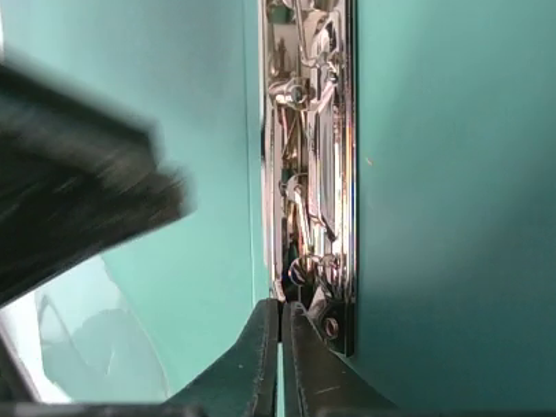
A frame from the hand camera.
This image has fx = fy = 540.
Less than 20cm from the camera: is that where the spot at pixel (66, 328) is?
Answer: no
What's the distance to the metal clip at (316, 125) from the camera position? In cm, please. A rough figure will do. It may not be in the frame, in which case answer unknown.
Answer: 15
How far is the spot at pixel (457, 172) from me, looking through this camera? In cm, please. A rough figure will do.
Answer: 12
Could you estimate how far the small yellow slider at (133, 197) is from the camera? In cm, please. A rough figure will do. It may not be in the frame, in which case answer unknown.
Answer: unknown
